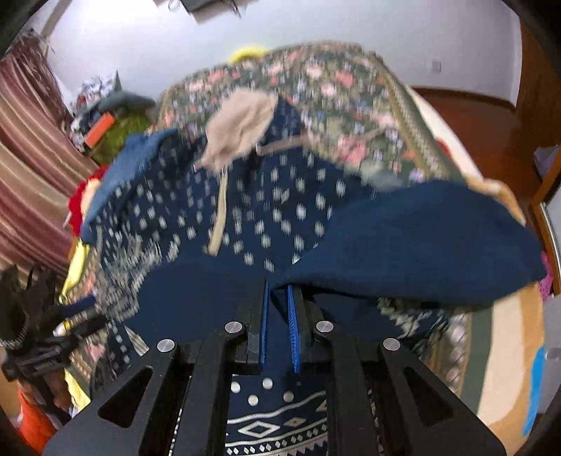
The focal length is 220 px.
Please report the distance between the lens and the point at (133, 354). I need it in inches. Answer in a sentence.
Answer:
Relative to the camera, the point at (133, 354) sits at a depth of 6.5in.
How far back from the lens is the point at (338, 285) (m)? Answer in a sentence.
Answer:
The point at (338, 285) appears at a camera distance of 0.111m.
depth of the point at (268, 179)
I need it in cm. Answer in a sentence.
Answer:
Measured from the camera, the point at (268, 179) is 24.7cm away.
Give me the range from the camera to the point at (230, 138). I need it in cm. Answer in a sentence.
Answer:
Seen from the camera, the point at (230, 138) lies at a depth of 29.5cm.
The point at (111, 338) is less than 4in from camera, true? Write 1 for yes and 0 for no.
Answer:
0
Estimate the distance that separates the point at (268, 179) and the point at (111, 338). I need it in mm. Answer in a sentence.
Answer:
A straight line from the point at (268, 179) to the point at (111, 338) would be 280mm long.
